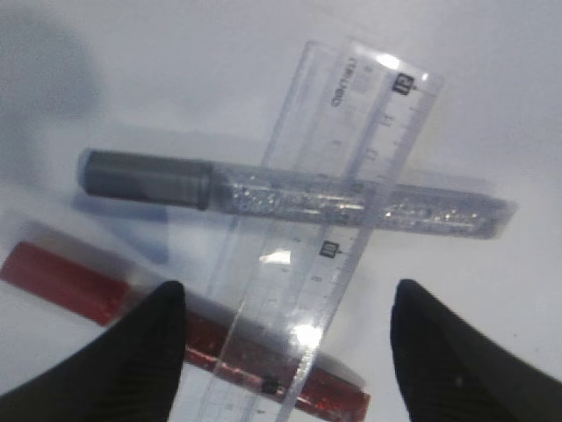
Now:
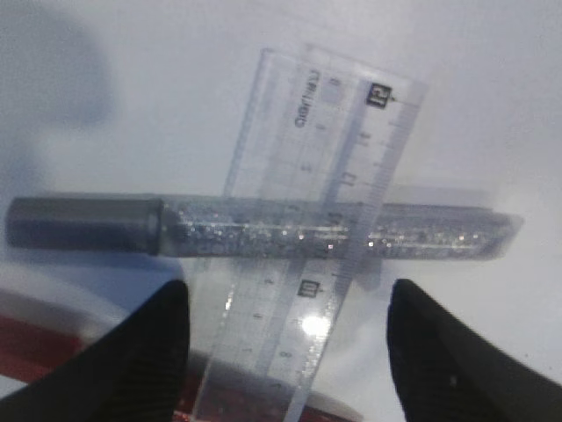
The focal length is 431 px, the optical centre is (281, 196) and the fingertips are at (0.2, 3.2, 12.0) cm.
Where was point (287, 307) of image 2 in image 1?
[309, 265]
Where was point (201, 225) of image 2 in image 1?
[244, 187]
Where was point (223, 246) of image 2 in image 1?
[260, 206]
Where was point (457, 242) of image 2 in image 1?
[459, 219]
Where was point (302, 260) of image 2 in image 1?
[326, 223]
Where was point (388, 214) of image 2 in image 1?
[402, 190]
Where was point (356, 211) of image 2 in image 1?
[375, 183]
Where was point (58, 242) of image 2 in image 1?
[125, 191]
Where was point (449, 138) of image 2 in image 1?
[459, 127]
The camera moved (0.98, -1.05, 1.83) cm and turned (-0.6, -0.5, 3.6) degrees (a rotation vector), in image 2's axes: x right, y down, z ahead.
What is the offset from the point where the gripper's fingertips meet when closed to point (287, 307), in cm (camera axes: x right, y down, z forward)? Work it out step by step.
Match in image 1: (309, 265)
Lens distortion: small
With the camera's turn undone = (309, 265) rotated by (0.6, 0.5, -3.6) degrees = (317, 258)
Shift in y = 258 - 307 = -49 px
Pixels from centre = 258 - 196 = 62 px
Depth = (focal length · move down - pixels from centre · move ahead) / shift = (431 · (-1.05) - 62 · 1.83) / (-49) = (-452.55 - 113.46) / (-49) = -566.01 / (-49) = 11.6 cm
Right of the camera = (x - centre x) · depth / focal length = (287 - 281) · 11.6 / 431 = 0.2 cm
Down from the camera = (y - centre y) · depth / focal length = (307 - 196) · 11.6 / 431 = 3.0 cm
Offset = (right, down, depth) - fingertips = (0.2, 3.0, 11.6) - (0.2, 3.2, 12.0) = (0.0, -0.2, -0.4) cm
Would closing now pinch that exact spot? yes
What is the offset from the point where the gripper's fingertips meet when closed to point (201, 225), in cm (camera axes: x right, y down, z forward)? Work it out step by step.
Match in image 1: (244, 187)
Lens distortion: small
With the camera's turn undone = (244, 187) rotated by (0.6, 0.5, -3.6) degrees = (247, 185)
Shift in x = 247 - 201 = 46 px
Pixels from centre = 247 - 281 = -34 px
Depth = (focal length · move right - pixels from centre · move ahead) / shift = (431 · 0.98 - (-34) · 1.83) / 46 = (422.38 - (-62.22)) / 46 = 484.6 / 46 = 10.5 cm
Right of the camera = (x - centre x) · depth / focal length = (201 - 281) · 10.5 / 431 = -1.9 cm
Down from the camera = (y - centre y) · depth / focal length = (225 - 196) · 10.5 / 431 = 0.7 cm
Offset = (right, down, depth) - fingertips = (-1.9, 0.7, 10.5) - (0.2, 3.2, 12.0) = (-2.1, -2.5, -1.5) cm
Would closing now pinch that exact spot? no
